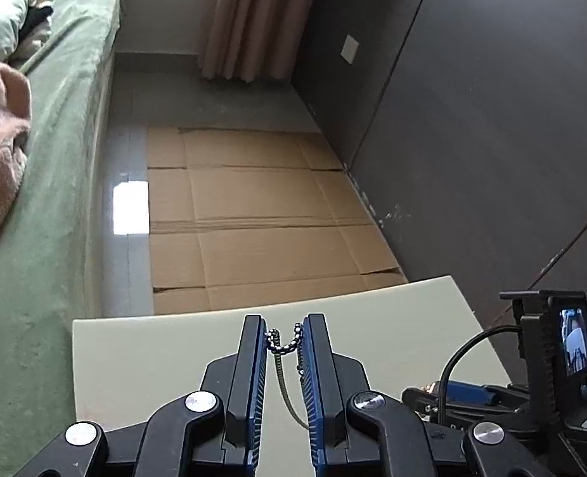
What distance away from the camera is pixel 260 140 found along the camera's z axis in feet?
4.582

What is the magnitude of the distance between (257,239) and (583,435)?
95.4cm

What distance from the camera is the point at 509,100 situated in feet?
2.385

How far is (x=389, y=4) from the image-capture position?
1060mm

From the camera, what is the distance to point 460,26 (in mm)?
817

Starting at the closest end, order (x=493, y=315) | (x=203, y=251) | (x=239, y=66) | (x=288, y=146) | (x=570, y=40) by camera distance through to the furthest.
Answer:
1. (x=570, y=40)
2. (x=493, y=315)
3. (x=203, y=251)
4. (x=288, y=146)
5. (x=239, y=66)

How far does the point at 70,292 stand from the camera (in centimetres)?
35.3

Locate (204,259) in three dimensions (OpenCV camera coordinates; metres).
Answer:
(-0.225, 0.054, 0.972)

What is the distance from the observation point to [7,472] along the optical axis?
20.0cm

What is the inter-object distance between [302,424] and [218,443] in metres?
0.271

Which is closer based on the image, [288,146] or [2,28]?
[2,28]

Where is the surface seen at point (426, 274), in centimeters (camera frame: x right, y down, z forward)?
(36.4, 10.0, 102.2)

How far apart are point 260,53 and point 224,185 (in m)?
0.706

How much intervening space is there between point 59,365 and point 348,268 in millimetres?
868

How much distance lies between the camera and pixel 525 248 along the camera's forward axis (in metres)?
0.724

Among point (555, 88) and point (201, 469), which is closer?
point (201, 469)

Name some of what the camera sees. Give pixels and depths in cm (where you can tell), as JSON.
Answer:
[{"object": "silver chain", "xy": [282, 344]}, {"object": "small screen", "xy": [575, 343], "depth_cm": 20.1}]

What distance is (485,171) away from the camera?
0.816 metres
